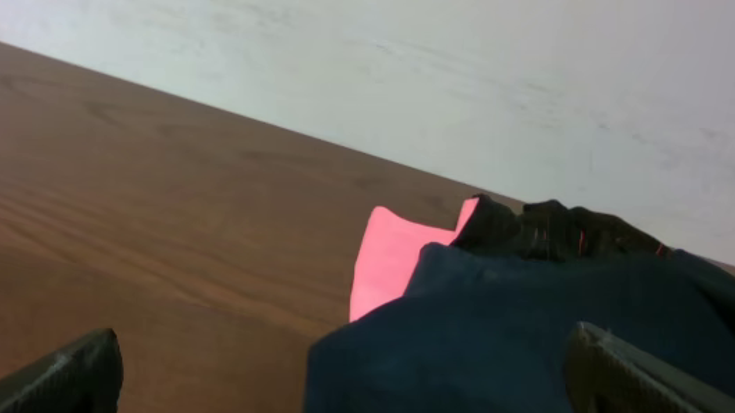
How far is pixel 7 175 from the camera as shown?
0.36 metres

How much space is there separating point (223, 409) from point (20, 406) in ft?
0.69

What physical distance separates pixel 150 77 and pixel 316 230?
34.9 cm

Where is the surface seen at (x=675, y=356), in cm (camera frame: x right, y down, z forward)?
(19.9, 9.7, 30.5)

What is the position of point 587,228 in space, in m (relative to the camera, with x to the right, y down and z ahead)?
(0.256, 0.026, 0.543)

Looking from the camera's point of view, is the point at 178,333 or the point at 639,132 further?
the point at 639,132

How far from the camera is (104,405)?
8.8 centimetres

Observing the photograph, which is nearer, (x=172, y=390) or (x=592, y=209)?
(x=172, y=390)

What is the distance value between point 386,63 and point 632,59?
0.28m

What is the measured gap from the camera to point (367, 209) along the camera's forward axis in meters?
0.49

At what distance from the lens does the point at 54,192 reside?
0.36m

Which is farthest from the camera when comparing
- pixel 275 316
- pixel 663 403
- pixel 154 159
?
pixel 154 159

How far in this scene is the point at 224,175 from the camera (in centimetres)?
46.4

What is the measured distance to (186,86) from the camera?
59.0cm

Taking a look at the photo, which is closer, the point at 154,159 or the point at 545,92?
the point at 154,159

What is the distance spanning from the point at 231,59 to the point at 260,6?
0.254 ft

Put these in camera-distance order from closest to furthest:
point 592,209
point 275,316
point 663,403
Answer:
point 663,403 < point 275,316 < point 592,209

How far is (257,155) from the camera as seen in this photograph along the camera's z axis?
1.715 feet

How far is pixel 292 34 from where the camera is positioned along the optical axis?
0.55 m

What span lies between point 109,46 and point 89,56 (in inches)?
1.36

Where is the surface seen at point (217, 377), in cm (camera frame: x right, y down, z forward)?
(-9.2, 10.5, 27.2)

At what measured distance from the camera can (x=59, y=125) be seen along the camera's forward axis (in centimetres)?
45.2

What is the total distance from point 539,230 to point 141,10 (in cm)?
54.9
